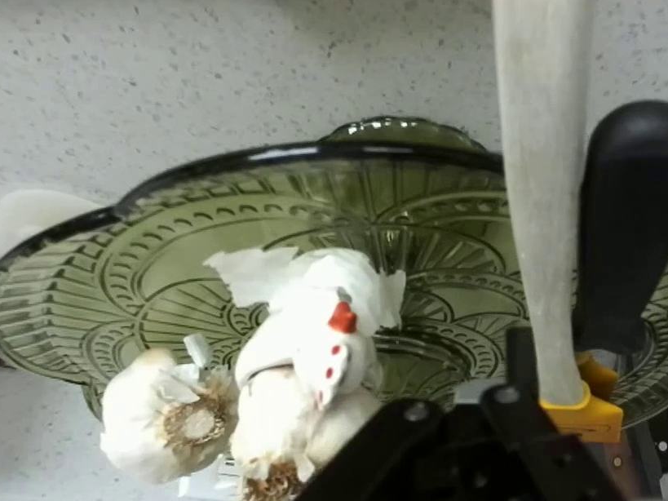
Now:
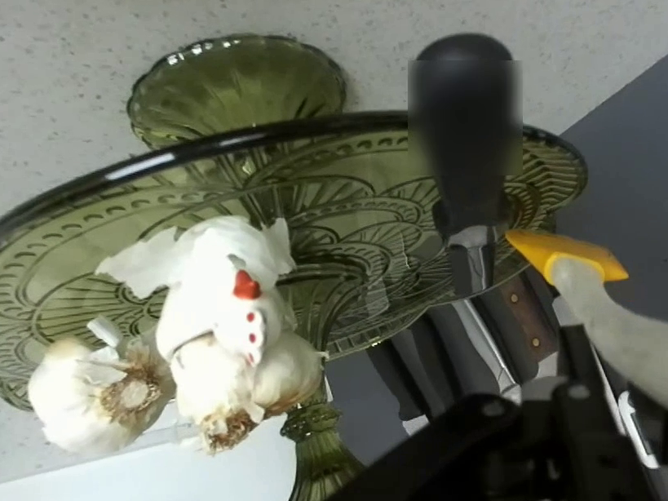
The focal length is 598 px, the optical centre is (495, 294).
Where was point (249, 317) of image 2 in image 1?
[335, 349]
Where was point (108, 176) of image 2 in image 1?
[250, 157]
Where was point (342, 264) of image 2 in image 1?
[448, 351]
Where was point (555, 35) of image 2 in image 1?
out of view
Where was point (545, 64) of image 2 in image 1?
out of view
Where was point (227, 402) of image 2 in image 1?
[279, 447]
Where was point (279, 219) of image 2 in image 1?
[400, 270]
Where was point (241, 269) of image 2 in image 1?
[345, 302]
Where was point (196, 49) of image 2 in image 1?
[376, 123]
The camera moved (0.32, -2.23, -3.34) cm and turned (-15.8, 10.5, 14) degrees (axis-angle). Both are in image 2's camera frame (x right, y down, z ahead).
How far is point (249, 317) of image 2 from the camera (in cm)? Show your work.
In image 1: (335, 349)
Lens distortion: small
With the camera's turn undone = (335, 349) rotated by (15.8, -10.5, -14) degrees = (209, 236)
Parallax in y = 236 - 317 = -81 px
Pixels from centre = 236 - 294 = -58 px
Depth = (focal length * move down - pixels from centre * move ahead) / parallax = (598 * (-2.23) - (-58) * (-3.34)) / (-81) = (-1333.54 - 193.72) / (-81) = -1527.26 / (-81) = 18.9 cm
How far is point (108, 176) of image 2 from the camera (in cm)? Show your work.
In image 1: (250, 157)
Lens distortion: small
With the camera's turn undone = (250, 157) rotated by (15.8, -10.5, -14) degrees = (20, 37)
Parallax in y = 37 - 176 = -139 px
Pixels from centre = 37 - 294 = -257 px
Depth = (focal length * move down - pixels from centre * move ahead) / parallax = (598 * (-2.23) - (-257) * (-3.34)) / (-139) = (-1333.54 - 858.38) / (-139) = -2191.92 / (-139) = 15.8 cm
